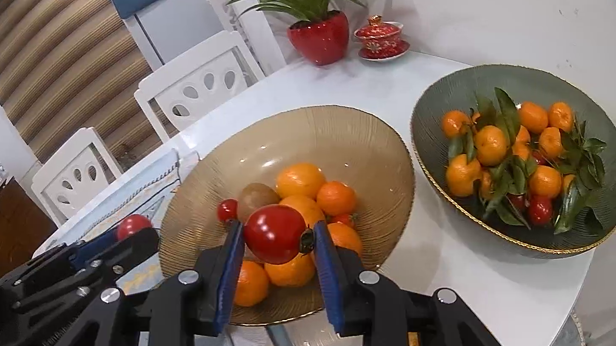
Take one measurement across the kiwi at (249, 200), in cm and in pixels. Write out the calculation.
Physical span ≈ 4.4 cm
Edge pixels: (237, 208), (272, 188)
Span in the image = sqrt((272 - 237)^2 + (208 - 188)^2) = 40 px
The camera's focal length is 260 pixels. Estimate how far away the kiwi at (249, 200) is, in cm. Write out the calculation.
Distance from the camera = focal length * physical span / span in the image = 260 * 4.4 / 40 = 28.6 cm
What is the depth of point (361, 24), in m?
0.601
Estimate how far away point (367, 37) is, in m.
0.467
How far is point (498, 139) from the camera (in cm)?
17.3
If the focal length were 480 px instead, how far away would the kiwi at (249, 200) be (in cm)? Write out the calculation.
Distance from the camera = focal length * physical span / span in the image = 480 * 4.4 / 40 = 52.8 cm
